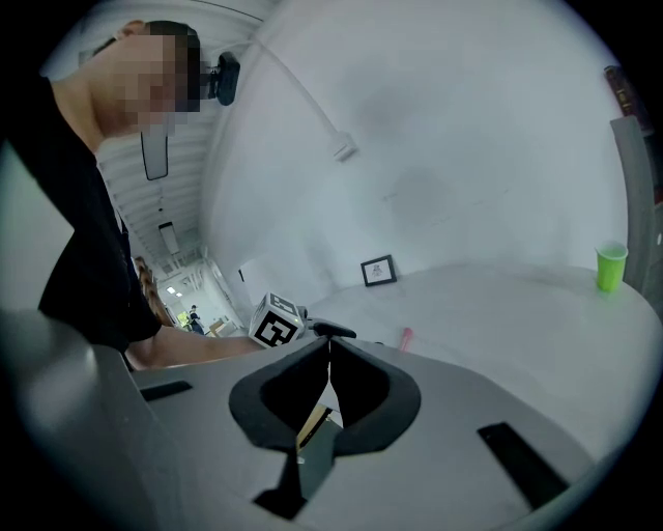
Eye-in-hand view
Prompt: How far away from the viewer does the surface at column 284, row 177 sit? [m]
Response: 0.790

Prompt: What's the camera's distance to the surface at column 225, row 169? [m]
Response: 1.147

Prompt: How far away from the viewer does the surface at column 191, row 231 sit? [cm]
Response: 257.9

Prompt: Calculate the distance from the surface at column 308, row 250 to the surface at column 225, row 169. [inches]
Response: 45.4

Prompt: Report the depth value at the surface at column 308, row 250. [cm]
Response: 91.3

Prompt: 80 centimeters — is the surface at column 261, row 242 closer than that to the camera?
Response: no

